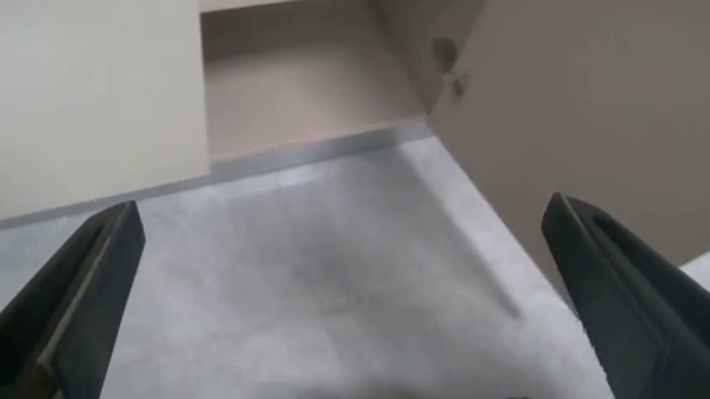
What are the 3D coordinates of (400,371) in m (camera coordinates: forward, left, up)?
(0.821, -0.066, -0.261)

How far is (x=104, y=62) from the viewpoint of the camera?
0.556m

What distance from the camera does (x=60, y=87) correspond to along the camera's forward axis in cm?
55.6

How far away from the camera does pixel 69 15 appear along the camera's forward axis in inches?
19.39

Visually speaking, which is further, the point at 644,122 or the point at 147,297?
the point at 147,297

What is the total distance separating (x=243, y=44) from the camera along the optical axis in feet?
2.953

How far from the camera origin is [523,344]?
88.9 centimetres

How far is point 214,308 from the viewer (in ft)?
2.647

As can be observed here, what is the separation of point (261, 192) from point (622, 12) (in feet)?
1.875

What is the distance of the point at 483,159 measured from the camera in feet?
2.741

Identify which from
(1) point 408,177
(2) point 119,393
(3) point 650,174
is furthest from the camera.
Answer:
(1) point 408,177

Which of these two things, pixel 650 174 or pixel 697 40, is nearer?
pixel 697 40

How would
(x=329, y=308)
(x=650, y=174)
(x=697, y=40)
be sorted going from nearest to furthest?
(x=697, y=40)
(x=650, y=174)
(x=329, y=308)

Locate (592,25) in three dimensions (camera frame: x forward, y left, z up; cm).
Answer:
(62.9, -25.4, 18.7)

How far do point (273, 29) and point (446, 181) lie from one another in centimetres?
40.7

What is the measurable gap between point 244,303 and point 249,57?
395mm

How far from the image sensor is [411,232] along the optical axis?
0.948 m

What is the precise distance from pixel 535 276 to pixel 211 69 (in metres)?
0.639

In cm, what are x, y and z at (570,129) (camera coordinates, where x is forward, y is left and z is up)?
(69.5, -25.8, 8.4)

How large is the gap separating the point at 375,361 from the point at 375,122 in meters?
0.373

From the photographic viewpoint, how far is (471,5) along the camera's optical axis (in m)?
0.766

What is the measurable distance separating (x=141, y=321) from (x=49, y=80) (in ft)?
1.246

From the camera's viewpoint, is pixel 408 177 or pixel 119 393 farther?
pixel 408 177
